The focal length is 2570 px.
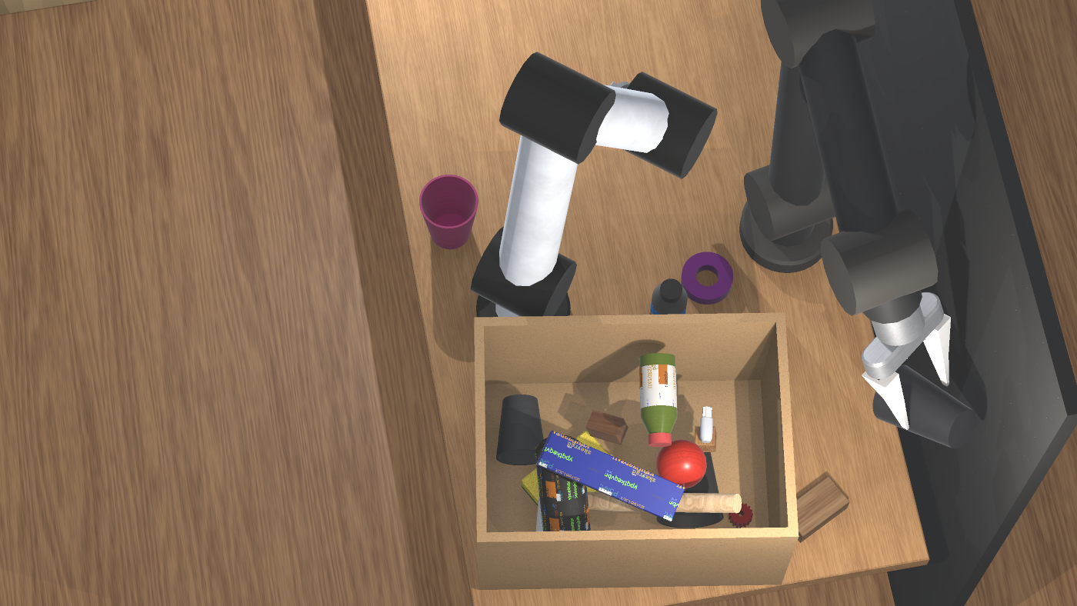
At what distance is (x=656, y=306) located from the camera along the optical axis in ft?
11.380

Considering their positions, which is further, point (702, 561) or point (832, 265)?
point (702, 561)

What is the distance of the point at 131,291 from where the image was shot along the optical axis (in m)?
4.239

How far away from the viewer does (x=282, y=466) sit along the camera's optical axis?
4.129m

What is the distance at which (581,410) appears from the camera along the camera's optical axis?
11.441 ft

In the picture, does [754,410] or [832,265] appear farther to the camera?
[754,410]

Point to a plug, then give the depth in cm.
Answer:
(706, 425), 335.7 cm

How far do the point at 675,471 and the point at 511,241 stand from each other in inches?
14.34

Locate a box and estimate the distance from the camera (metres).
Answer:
(611, 476), 3.238 metres

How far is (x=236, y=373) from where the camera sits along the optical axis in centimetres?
418.8

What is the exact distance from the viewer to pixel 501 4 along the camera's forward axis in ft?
12.208

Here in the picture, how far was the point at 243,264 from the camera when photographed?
426.0 centimetres

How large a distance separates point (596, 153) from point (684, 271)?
0.223m

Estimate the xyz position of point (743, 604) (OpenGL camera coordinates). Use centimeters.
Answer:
(32.3, -47.4, -405.2)

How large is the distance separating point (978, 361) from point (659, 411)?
1.343 feet

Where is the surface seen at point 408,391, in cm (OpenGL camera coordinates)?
(-21.2, -14.4, -417.9)

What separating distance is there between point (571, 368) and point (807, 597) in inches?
31.86

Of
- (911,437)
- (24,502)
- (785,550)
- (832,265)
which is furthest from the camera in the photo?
(24,502)

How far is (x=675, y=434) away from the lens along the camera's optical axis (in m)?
3.476
